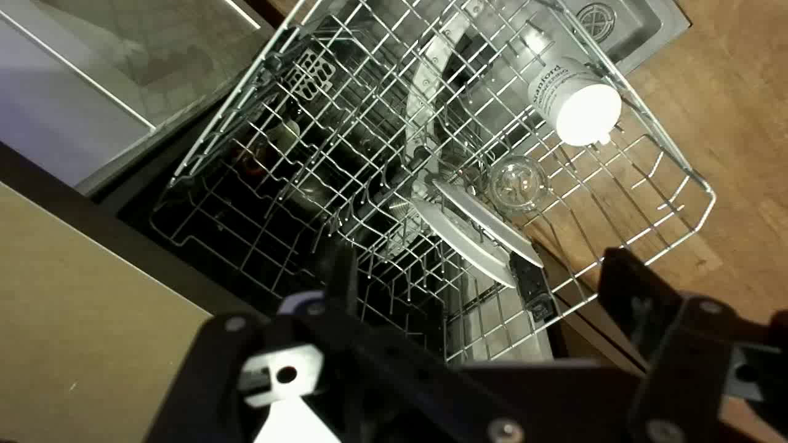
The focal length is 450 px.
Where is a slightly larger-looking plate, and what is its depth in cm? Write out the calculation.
Pixel: (480, 251)
Opposite edges: (412, 200), (511, 274)
Size in pixels = √((511 − 412)² + (274 − 200)²) = 124 px
Real size ≈ 17.5 cm
Depth = focal length × real size ÷ size in pixels = 450 × 17.5 ÷ 124 = 63.5 cm
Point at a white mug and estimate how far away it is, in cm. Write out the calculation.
Pixel: (575, 102)
Opposite edges: (538, 75), (609, 131)
Size in pixels = √((609 − 538)² + (131 − 75)²) = 90 px
Real size ≈ 11.6 cm
Depth = focal length × real size ÷ size in pixels = 450 × 11.6 ÷ 90 = 58.0 cm
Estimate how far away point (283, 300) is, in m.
0.681
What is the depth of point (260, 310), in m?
0.640
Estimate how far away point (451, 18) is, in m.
0.618
